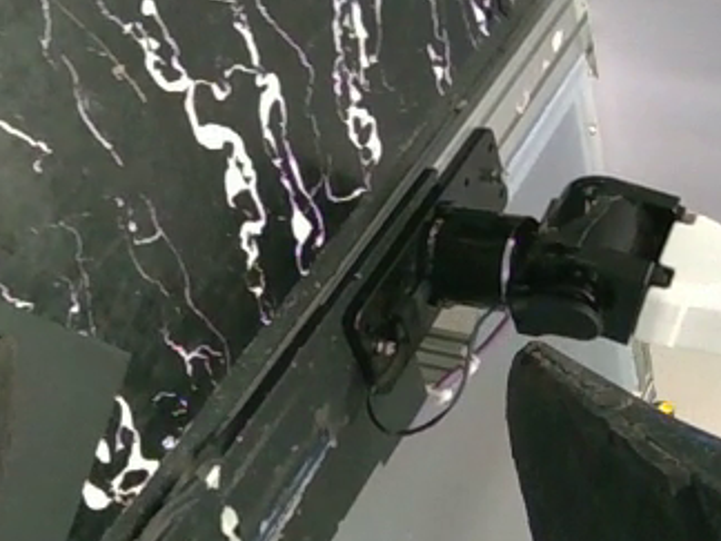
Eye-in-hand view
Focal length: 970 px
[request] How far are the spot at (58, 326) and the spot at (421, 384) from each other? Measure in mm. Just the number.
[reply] 343
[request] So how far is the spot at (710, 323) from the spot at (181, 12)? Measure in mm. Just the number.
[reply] 321
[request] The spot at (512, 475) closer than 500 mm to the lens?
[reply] no
